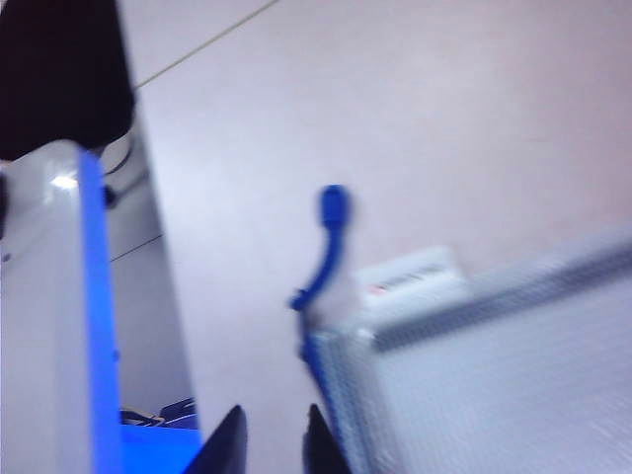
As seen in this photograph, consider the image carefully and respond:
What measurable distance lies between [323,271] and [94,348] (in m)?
0.148

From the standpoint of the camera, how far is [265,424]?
0.191m

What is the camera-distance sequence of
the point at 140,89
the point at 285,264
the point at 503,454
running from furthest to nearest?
the point at 140,89 > the point at 285,264 > the point at 503,454

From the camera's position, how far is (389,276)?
0.192m

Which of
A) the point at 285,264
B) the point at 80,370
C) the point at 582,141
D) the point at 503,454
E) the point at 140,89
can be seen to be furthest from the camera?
the point at 140,89

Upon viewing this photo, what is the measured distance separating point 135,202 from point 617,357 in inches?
42.29

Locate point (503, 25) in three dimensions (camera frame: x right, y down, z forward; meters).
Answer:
(0.086, -0.100, 0.213)

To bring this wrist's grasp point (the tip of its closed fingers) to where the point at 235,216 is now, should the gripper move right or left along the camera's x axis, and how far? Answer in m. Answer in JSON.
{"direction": "left", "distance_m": 0.036}

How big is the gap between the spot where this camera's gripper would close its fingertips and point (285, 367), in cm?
10.3

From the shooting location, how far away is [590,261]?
0.541ft

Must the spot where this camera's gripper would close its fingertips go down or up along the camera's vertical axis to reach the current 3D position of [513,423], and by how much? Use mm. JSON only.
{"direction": "down", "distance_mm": 28}

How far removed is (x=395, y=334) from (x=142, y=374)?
2.699 feet

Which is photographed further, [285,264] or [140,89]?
[140,89]

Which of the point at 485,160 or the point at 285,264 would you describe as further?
the point at 285,264

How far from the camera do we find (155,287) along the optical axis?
0.948m

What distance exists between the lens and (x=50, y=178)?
0.304m

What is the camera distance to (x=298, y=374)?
193 millimetres

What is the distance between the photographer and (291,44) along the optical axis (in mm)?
263

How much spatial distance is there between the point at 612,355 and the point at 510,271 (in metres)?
0.043

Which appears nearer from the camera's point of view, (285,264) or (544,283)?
(544,283)

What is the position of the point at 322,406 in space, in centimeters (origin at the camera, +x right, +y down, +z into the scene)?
(0.0, 7.0, 18.4)

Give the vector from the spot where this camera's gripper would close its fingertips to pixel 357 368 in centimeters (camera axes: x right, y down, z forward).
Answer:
(2.4, 1.7, 8.8)

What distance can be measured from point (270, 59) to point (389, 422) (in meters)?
0.206

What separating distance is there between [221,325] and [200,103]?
14.1 centimetres

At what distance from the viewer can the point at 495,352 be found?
0.166m

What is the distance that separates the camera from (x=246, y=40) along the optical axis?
0.279 m

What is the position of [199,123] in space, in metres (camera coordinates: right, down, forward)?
(-0.073, -0.067, 0.271)
